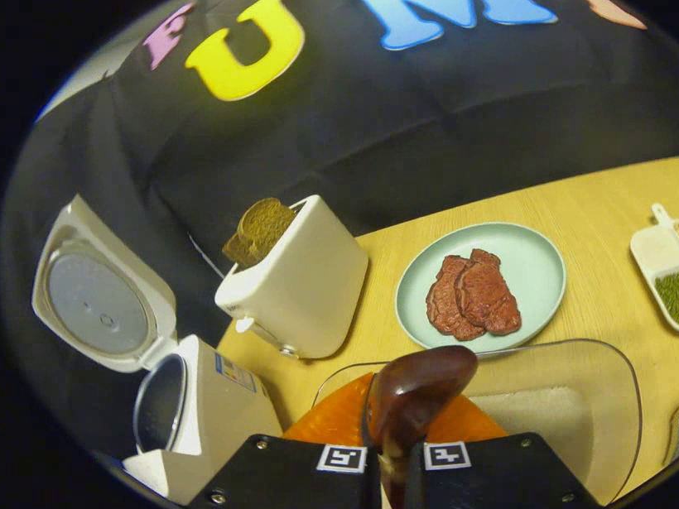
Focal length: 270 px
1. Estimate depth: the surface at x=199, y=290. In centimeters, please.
Relative to the camera, the surface at x=199, y=290 sits at a depth of 75.6 cm.
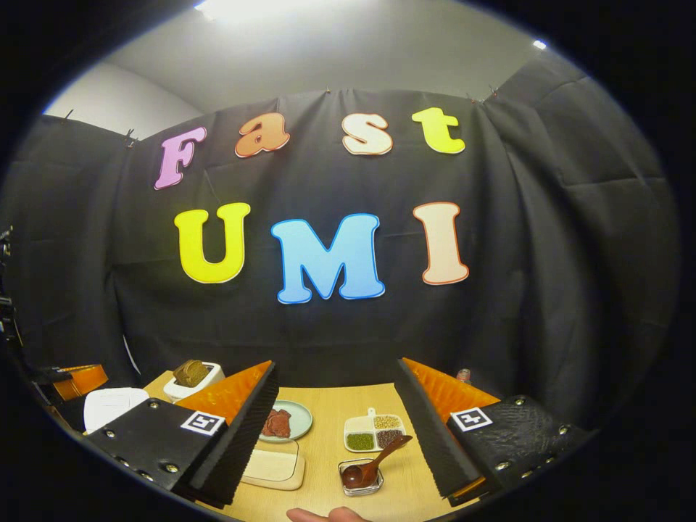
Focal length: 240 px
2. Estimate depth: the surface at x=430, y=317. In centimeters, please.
Relative to the camera, the surface at x=430, y=317 sits at a depth of 69.2 cm.
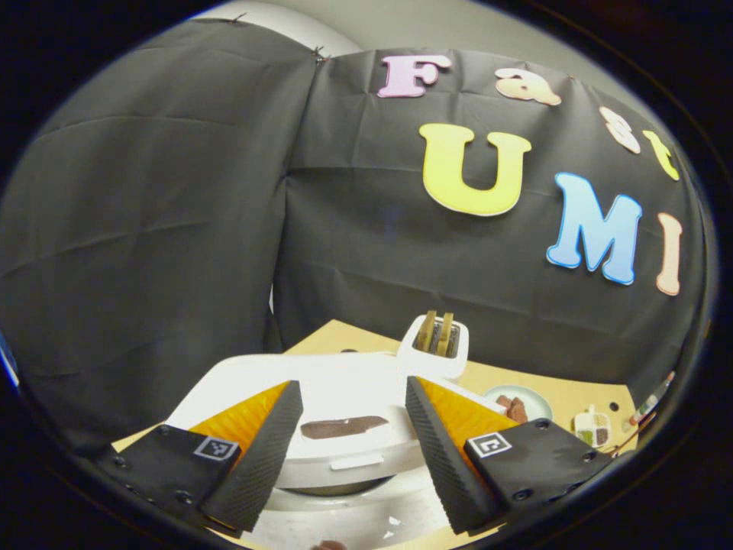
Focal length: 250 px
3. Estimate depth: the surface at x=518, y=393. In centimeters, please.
Relative to the camera, the surface at x=518, y=393 sits at a depth of 47.6 cm.
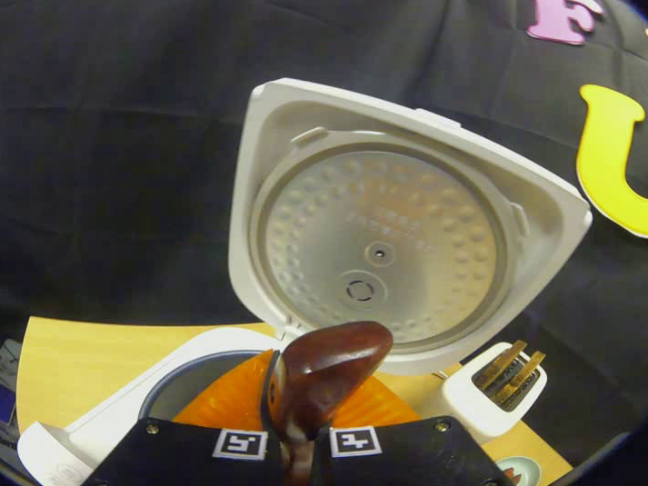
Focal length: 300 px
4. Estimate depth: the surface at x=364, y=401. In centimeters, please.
Relative to the camera, the surface at x=364, y=401 sits at a depth of 9.7 cm.
